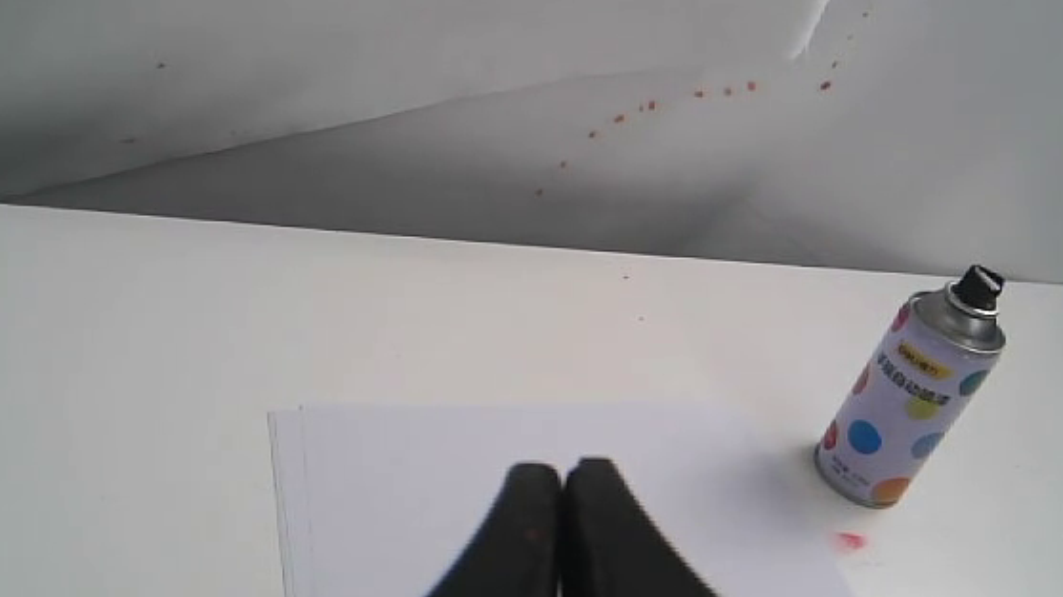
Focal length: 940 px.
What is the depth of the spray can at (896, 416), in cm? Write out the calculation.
True size ≈ 16.7 cm
Edges: (845, 496), (989, 271)
Apparent size = √((989 − 845)² + (496 − 271)²) = 267 px
Depth = focal length × true size ÷ apparent size = 940 × 16.7 ÷ 267 = 58.8 cm
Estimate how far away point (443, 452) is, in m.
0.55
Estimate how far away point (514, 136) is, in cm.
77.2
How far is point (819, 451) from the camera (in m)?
0.63
